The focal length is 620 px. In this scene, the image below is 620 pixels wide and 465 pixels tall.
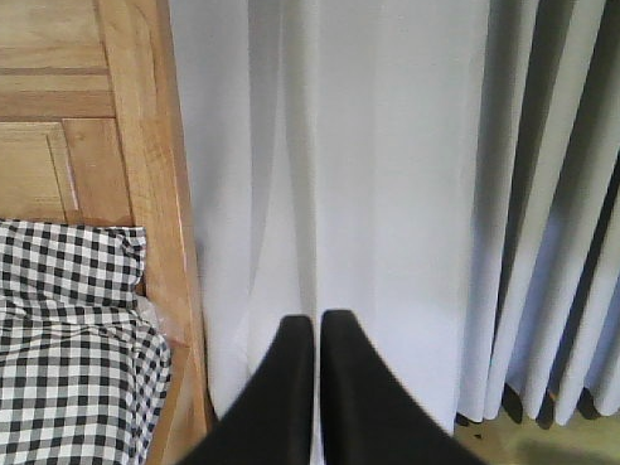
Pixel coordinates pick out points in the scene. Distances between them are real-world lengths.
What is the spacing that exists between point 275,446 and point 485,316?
1.11m

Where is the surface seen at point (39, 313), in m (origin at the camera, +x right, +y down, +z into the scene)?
(-0.319, 0.095, 0.752)

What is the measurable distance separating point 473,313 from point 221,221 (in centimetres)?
49.7

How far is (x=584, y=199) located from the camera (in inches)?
40.19

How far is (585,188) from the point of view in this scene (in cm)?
101.4

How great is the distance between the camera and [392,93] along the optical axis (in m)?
0.83

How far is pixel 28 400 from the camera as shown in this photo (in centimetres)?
63.9

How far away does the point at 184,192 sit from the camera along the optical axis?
812mm

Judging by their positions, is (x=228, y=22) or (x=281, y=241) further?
(x=281, y=241)

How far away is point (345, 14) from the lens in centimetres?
76.2

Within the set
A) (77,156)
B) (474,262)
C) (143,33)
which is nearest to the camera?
(143,33)

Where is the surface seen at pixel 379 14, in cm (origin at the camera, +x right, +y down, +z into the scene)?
(9.0, -27.9, 78.8)

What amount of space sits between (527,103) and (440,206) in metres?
0.23

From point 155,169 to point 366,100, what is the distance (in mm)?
291

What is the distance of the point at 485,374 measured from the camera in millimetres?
1204

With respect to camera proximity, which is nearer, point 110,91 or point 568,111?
point 110,91

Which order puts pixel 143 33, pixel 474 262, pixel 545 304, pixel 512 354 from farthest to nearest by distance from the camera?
pixel 512 354
pixel 545 304
pixel 474 262
pixel 143 33

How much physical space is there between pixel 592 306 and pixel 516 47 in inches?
19.97

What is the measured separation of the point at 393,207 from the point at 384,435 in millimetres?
832

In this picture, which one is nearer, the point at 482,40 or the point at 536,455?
the point at 482,40

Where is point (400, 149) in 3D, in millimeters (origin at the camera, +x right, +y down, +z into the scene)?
(126, -116, 864)

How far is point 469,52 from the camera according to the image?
799mm

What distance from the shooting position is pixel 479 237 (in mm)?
1043
